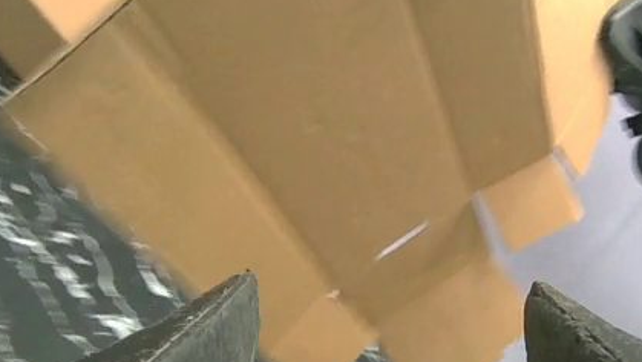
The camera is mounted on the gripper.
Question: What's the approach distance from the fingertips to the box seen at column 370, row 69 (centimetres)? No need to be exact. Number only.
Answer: 11

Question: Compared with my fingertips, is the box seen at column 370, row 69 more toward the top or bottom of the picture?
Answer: top

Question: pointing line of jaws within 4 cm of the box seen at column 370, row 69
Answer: yes

